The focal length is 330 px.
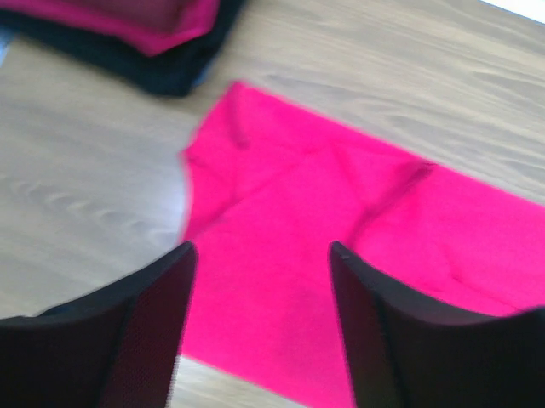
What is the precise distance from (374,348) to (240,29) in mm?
305

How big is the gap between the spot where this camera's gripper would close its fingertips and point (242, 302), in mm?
149

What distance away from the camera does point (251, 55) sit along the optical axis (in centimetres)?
30.4

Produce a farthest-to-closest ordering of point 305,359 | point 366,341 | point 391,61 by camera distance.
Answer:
point 391,61 > point 305,359 > point 366,341

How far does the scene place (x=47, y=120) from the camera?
0.295 metres

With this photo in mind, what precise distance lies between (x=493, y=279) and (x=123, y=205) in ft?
1.090

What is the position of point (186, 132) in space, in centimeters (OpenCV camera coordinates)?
(-7.9, -6.9, 29.7)

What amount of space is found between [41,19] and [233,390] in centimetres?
33.1

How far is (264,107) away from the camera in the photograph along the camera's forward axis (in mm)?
296

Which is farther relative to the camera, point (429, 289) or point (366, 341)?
point (429, 289)

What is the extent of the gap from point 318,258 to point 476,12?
0.278 meters

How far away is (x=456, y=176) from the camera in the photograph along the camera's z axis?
29.9 centimetres

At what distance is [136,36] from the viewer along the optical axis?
23.9 cm

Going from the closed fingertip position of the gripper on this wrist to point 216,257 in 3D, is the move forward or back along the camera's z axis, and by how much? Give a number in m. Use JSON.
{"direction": "forward", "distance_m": 0.135}

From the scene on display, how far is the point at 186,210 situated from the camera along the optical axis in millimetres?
291

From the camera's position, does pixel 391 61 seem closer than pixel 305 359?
No

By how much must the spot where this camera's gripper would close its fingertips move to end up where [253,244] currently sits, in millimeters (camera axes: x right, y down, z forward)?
(-13, 14, 138)

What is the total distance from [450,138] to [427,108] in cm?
3.6

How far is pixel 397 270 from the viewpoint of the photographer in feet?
0.950

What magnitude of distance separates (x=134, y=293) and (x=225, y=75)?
259 mm

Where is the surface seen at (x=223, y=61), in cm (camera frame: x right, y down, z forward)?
(-4.7, -13.5, 30.3)

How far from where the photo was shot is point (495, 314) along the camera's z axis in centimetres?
29.9

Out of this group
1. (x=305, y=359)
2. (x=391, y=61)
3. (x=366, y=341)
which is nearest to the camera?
(x=366, y=341)

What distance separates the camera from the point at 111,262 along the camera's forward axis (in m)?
0.286

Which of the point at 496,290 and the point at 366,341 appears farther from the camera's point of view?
the point at 496,290

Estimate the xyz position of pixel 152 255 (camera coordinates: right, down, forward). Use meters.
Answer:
(-0.106, 0.040, 0.288)

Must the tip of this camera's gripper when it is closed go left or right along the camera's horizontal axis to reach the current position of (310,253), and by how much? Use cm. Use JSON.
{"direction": "right", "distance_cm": 3.6}
